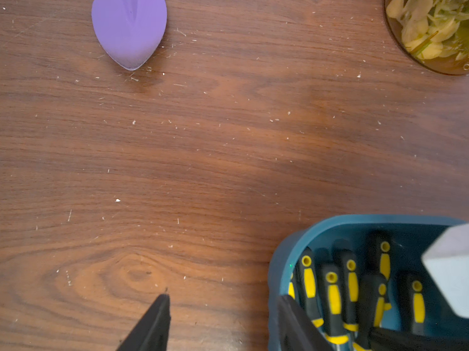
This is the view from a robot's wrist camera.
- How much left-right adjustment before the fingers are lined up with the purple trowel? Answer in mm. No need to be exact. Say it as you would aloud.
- Left: ninety-four millimetres
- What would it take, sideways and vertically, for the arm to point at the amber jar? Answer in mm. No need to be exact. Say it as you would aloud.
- Right: two hundred twenty-one millimetres; up: one hundred twenty-six millimetres
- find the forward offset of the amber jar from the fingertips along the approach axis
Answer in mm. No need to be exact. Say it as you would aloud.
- One hundred eighty-two millimetres
